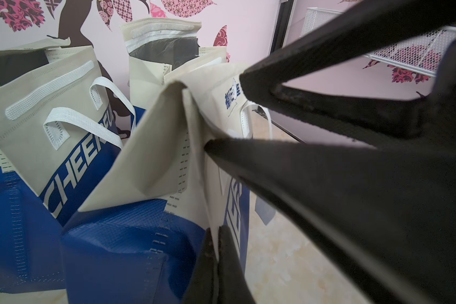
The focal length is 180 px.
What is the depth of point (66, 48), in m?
0.23
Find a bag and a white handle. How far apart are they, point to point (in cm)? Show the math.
Bag: at (32, 114), depth ≈ 16.2 cm
White handle: at (61, 114), depth ≈ 18.2 cm
Gap in the image plane ≈ 0.9 cm
Depth gap = 18.2 − 16.2 = 2.0 cm
Distance = √(gap in the image plane² + depth gap²) = √(0.9² + 2.0²) = 2.2 cm
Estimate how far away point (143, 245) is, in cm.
9.1
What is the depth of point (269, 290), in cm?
27.6
